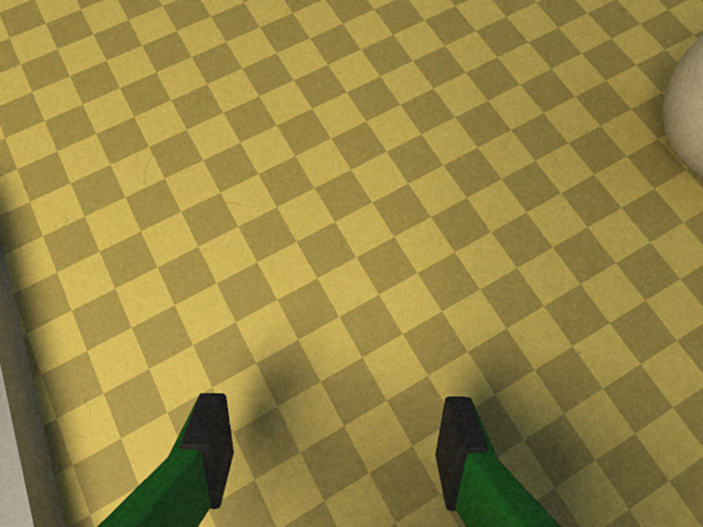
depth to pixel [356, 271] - 7.1 inches
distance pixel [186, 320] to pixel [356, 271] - 2.6 inches
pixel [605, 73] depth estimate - 8.2 inches
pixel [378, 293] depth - 7.0 inches
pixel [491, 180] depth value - 7.5 inches
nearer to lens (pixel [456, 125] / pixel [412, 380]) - pixel [412, 380]
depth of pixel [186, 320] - 6.8 inches
